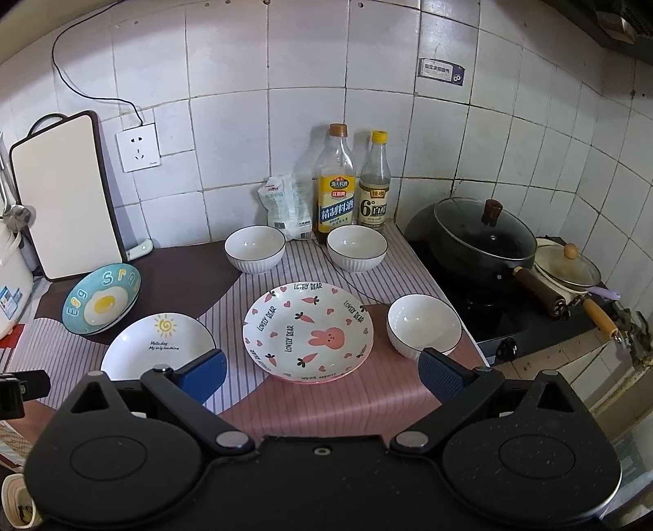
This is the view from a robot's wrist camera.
Is the bottles at (337,189) less than 10 in out from the lens?
(A) No
(B) Yes
A

What distance is there between the bottles at (337,189) and the rabbit plate at (307,332)?
(A) 52.5 in
(B) 112.5 in
(C) 24.5 in
(D) 11.4 in
D

Measure how far the spot at (164,225) and the spot at (226,69) are from each other.
(A) 6.6 in
(B) 14.4 in
B

What distance is there between the spot at (448,270) and the spot at (78,189)?
(A) 50.8 in
(B) 31.5 in
(C) 19.6 in
B

How far is the rabbit plate at (307,332) from where the picture was taken?
(A) 18.6 in
(B) 39.1 in
A

